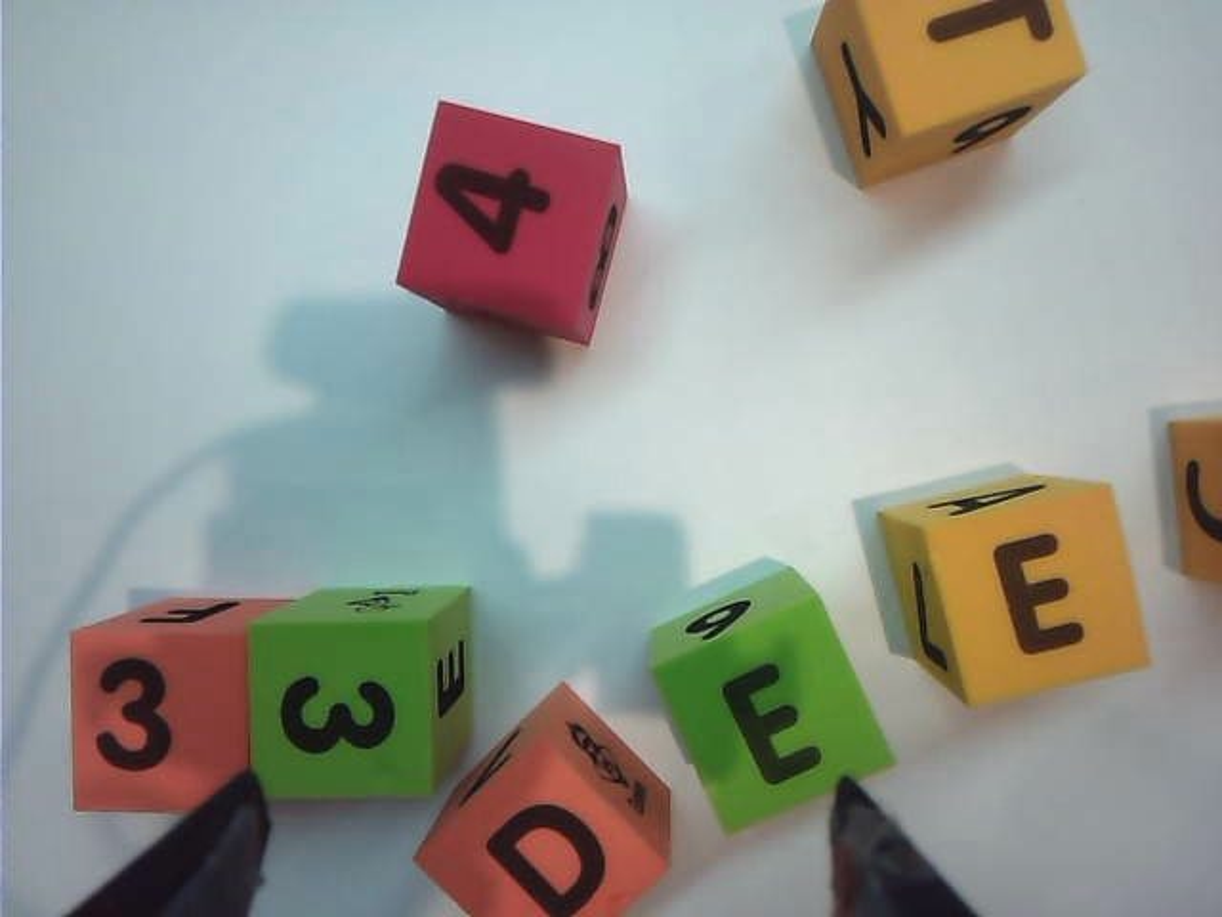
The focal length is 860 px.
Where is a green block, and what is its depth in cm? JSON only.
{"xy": [753, 669], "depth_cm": 23.5}
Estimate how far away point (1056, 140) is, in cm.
27.5
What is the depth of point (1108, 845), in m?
0.281
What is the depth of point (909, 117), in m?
0.228
